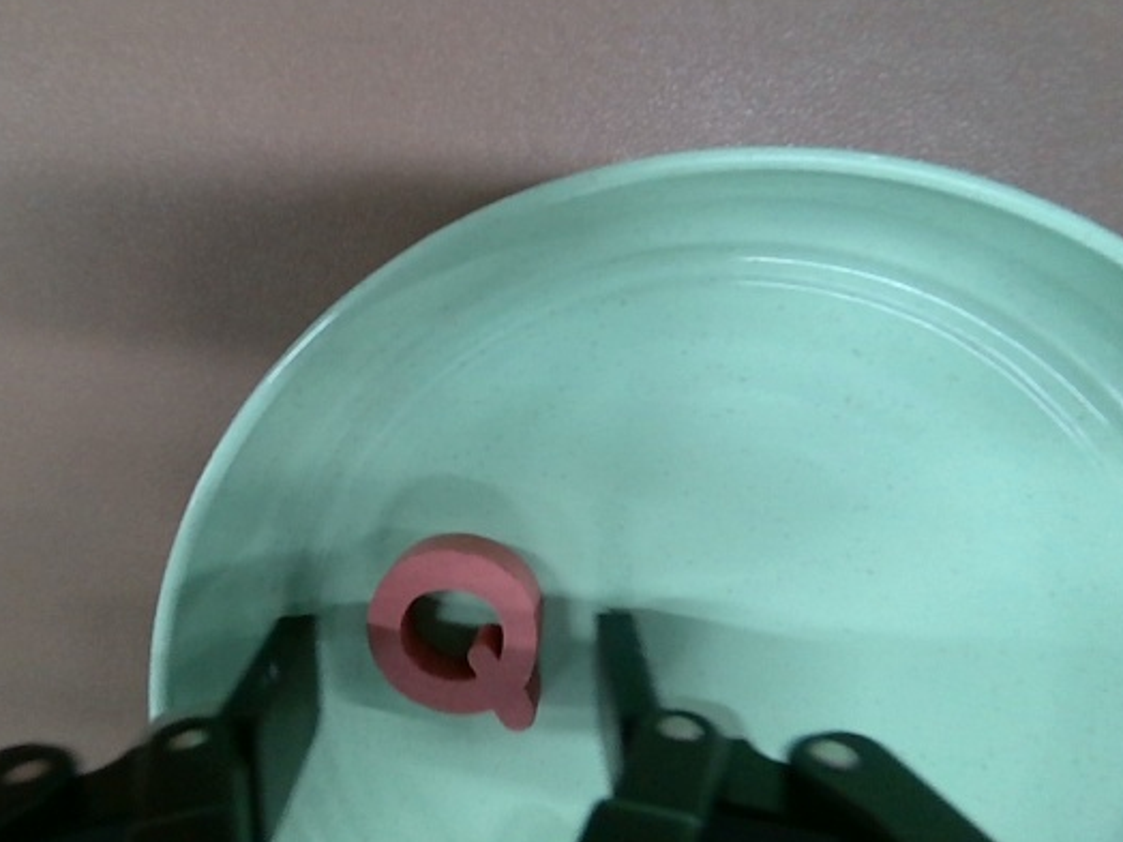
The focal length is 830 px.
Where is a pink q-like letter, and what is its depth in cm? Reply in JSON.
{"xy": [496, 680], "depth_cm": 14.6}
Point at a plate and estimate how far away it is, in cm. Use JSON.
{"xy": [839, 414], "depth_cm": 14.1}
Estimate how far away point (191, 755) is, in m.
0.110
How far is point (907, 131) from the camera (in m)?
0.136
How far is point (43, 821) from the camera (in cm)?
10.0
